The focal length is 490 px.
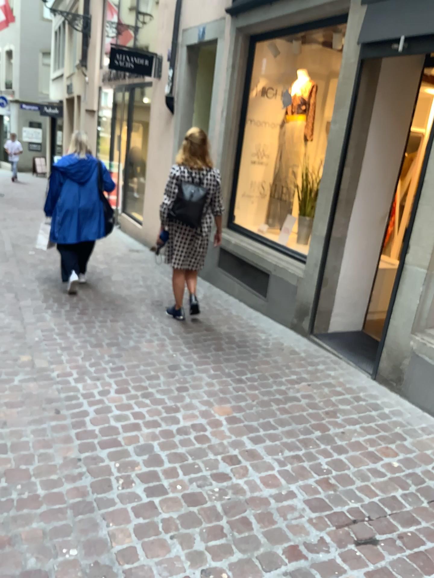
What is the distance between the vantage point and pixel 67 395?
2846 mm

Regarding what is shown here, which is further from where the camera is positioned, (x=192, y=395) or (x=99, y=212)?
(x=99, y=212)

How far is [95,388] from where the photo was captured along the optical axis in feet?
9.69

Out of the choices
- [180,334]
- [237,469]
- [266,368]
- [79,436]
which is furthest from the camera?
[180,334]

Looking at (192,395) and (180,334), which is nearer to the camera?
(192,395)

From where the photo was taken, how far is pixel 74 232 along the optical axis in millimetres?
4789

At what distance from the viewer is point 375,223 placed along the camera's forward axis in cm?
398

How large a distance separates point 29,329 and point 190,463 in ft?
6.79

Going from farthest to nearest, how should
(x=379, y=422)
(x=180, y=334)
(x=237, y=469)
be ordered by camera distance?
(x=180, y=334) > (x=379, y=422) > (x=237, y=469)

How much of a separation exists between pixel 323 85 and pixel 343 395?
2.62 metres

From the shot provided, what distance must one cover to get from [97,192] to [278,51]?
222 centimetres

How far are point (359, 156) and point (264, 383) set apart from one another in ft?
6.08

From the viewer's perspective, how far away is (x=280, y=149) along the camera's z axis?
4.98 metres

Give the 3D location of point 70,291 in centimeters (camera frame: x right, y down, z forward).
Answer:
(-146, 9, 488)

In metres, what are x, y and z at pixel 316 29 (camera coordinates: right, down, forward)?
(0.84, -2.12, 4.07)

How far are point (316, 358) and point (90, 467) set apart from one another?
6.40 feet

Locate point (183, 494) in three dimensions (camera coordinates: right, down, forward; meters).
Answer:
(-0.14, 0.90, 2.08)

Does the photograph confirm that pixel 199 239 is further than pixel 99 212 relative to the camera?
No

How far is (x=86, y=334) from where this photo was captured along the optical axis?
381 cm

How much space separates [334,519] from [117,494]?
2.98 ft

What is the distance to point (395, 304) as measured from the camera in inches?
125

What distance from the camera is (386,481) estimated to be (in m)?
2.28

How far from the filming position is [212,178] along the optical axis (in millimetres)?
3979
